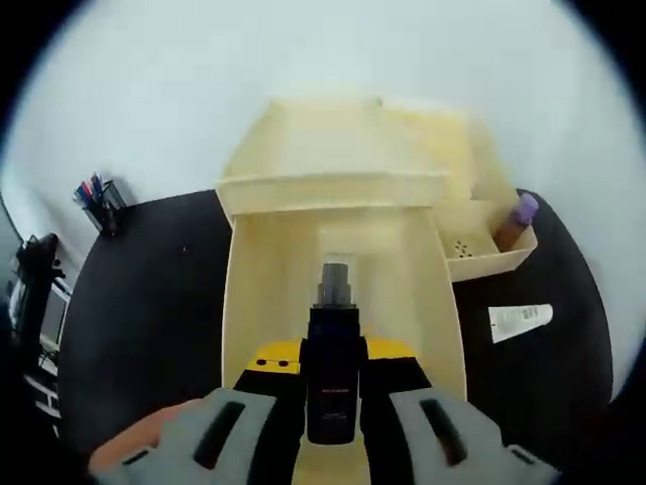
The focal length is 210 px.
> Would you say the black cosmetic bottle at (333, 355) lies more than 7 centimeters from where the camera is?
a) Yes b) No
a)
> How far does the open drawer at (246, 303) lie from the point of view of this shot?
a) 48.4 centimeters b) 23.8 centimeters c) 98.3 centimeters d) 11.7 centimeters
d)
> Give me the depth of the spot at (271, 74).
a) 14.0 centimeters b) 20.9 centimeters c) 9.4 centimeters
b)
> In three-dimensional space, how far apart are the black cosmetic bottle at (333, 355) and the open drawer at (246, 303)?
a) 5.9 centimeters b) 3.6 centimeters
a)
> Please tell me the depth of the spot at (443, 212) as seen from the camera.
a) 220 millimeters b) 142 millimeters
a)
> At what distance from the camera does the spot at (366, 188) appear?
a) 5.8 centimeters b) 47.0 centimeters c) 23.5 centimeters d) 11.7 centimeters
d)
